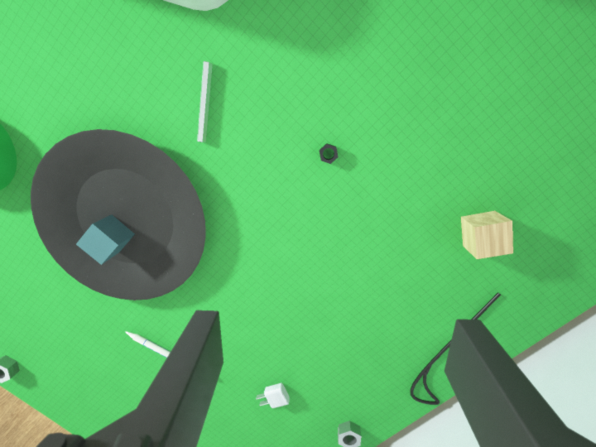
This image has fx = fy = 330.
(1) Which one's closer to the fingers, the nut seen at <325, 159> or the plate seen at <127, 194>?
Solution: nut
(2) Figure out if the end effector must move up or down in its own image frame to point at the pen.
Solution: down
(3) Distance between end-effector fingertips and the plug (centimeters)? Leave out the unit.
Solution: 41.7
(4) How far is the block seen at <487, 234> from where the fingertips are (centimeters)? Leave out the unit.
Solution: 30.7
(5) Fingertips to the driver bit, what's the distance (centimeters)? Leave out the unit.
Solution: 32.0
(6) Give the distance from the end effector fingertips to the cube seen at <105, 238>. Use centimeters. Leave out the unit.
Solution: 35.9
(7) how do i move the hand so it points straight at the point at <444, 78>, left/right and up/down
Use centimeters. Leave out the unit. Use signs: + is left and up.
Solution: (-12.7, +8.8)
